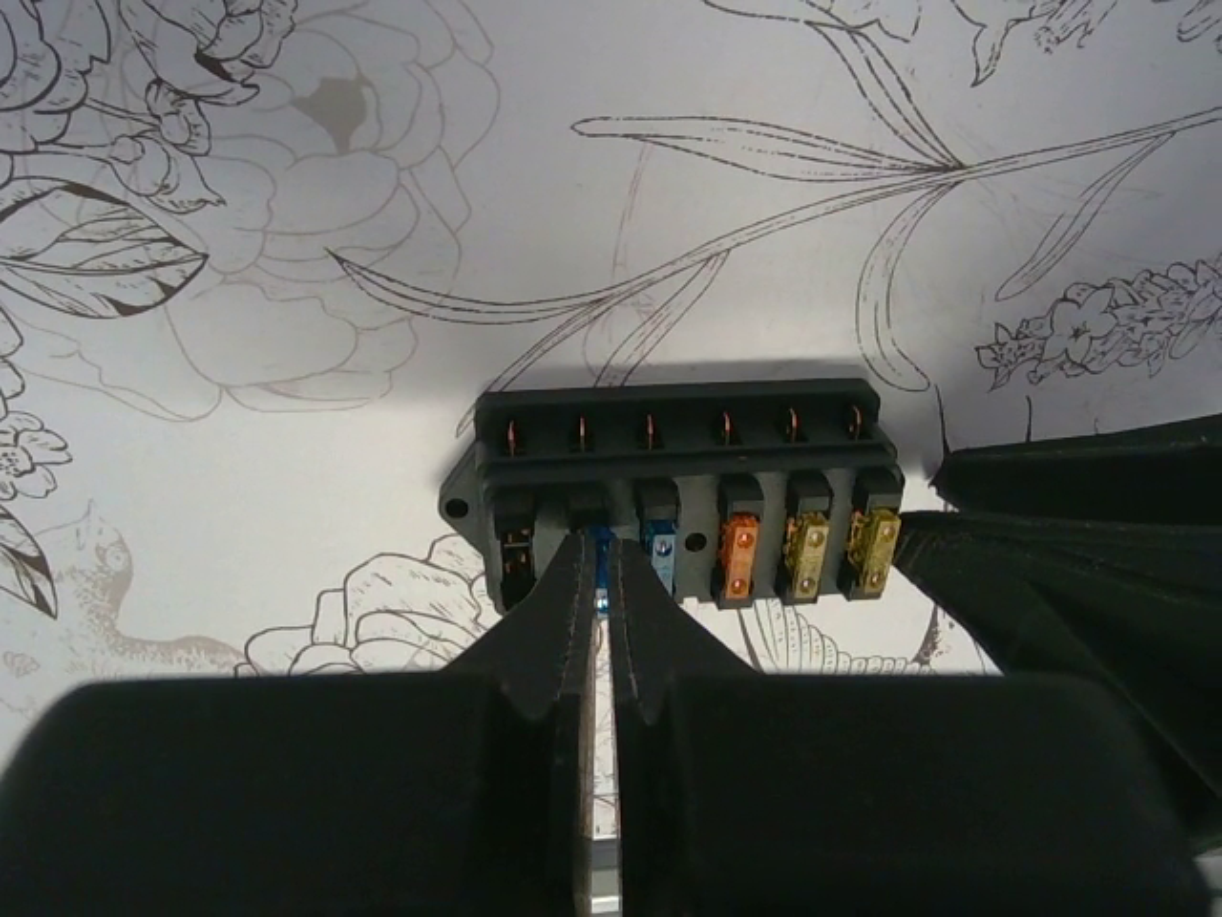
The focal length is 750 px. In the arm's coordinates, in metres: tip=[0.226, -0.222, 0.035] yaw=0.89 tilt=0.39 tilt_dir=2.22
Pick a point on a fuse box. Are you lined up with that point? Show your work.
Fuse box: pixel (753, 488)
Where the gripper would land: (578, 530)
Offset right in the picture ≈ 0.037 m
Offset up in the picture ≈ 0.007 m
Picture right, in the arm's axes = (cos(yaw), sin(yaw)) = (cos(0.89), sin(0.89)) = (0.629, 0.777)
Picture up, in the arm's axes = (-sin(yaw), cos(yaw)) = (-0.777, 0.629)
Move = offset right × picture right + offset up × picture up = 0.037 × (0.629, 0.777) + 0.007 × (-0.777, 0.629) = (0.018, 0.033) m
Target = tip + move = (0.226, -0.222) + (0.018, 0.033) = (0.244, -0.189) m
Distance to move = √(0.018² + 0.033²) = 0.038 m
Lined up (within 0.02 m)? 0.038 ≥ 0.02, so no
